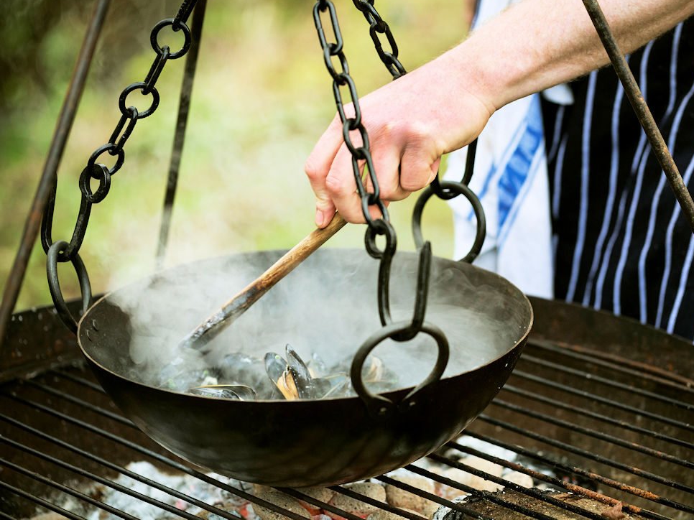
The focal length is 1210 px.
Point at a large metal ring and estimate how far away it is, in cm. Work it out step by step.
Location: (409, 400)
Endpoints: (361, 398), (442, 332)
Span in pixels = sqrt((442 - 361)^2 + (398 - 332)^2) = 104 px
True span: about 6.0 cm
Depth = focal length * true span / span in pixels = 1210 * 6.0 / 104 = 69.8 cm
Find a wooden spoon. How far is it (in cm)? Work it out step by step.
Location: (260, 285)
Endpoints: (181, 345), (341, 217)
Span in pixels = sqrt((341 - 181)^2 + (345 - 217)^2) = 205 px
True span: about 14.2 cm
Depth = focal length * true span / span in pixels = 1210 * 14.2 / 205 = 83.8 cm
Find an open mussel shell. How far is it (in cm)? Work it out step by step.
Location: (225, 391)
Endpoints: (185, 391), (256, 393)
Span in pixels = sqrt((256 - 185)^2 + (393 - 391)^2) = 71 px
True span: about 4.8 cm
Depth = focal length * true span / span in pixels = 1210 * 4.8 / 71 = 81.8 cm
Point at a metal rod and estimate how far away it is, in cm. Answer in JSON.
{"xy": [182, 121], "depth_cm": 102.6}
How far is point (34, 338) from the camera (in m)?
1.035
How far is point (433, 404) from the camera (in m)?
0.731
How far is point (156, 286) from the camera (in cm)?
89.3
